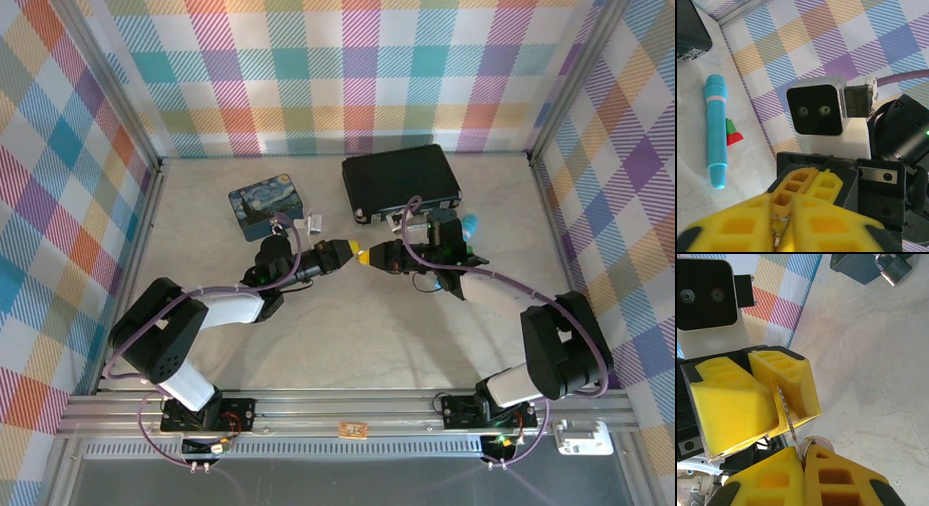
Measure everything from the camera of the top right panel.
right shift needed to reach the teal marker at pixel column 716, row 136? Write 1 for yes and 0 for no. 0
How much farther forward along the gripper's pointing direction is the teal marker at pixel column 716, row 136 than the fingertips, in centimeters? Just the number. 25.1
